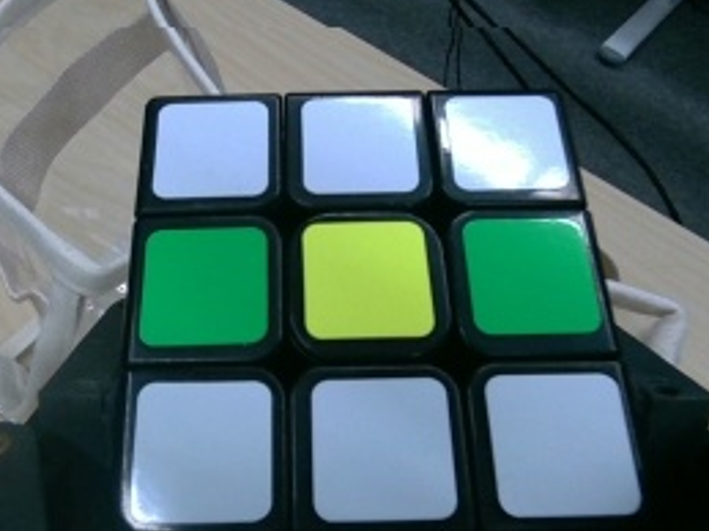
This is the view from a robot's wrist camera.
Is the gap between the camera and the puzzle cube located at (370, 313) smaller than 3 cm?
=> No
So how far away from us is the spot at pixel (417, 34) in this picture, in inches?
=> Approx. 60.8 in
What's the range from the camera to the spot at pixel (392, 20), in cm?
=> Approx. 155.4 cm
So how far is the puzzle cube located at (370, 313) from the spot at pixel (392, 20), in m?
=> Approx. 1.614 m
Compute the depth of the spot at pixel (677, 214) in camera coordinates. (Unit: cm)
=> Approx. 133.1 cm
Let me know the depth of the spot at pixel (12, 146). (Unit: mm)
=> Approx. 220 mm
